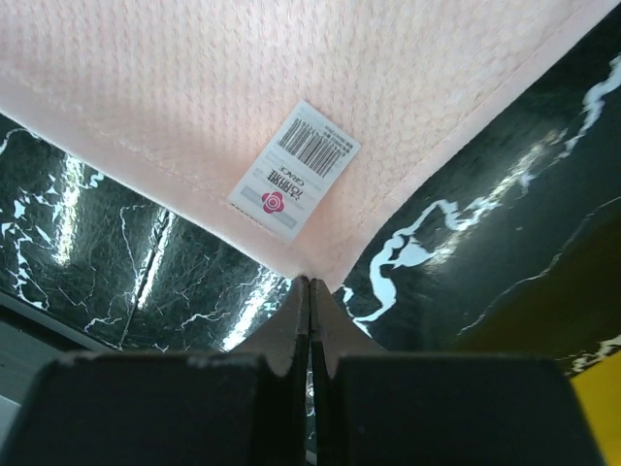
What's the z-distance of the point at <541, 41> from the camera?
13.1 cm

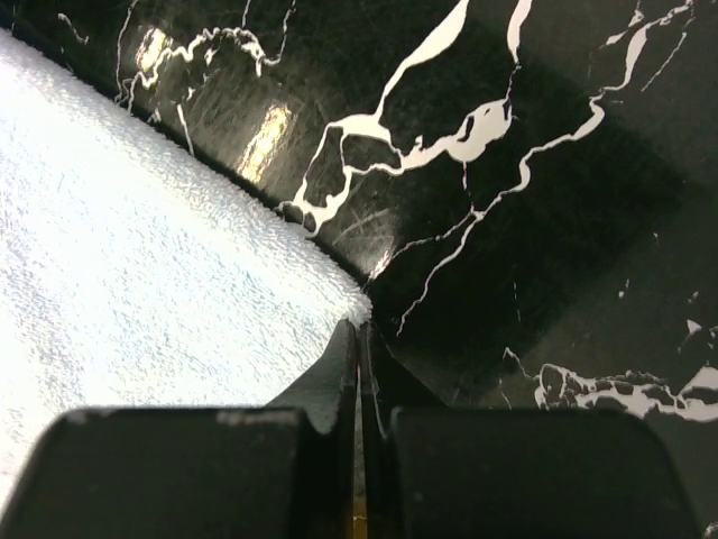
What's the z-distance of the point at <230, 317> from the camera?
15.8 cm

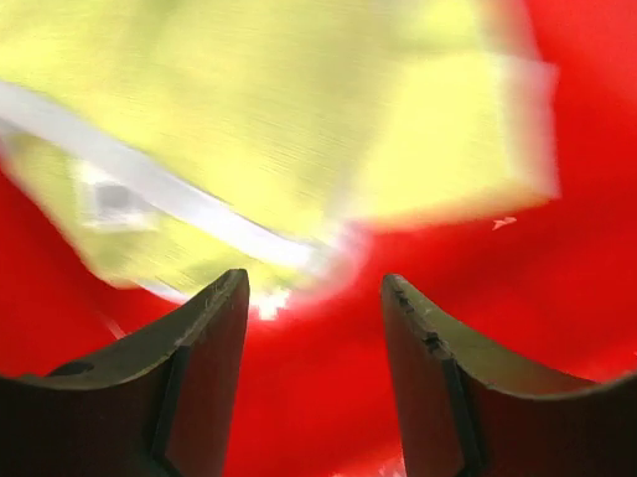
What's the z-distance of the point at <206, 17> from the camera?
16.1 cm

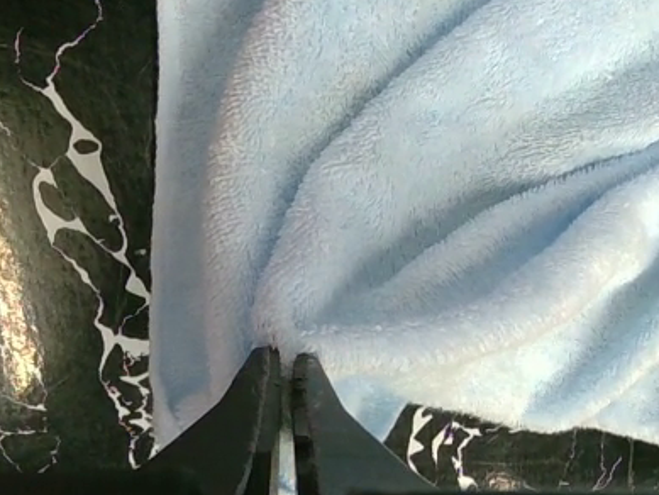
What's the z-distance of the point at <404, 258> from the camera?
20.8 cm

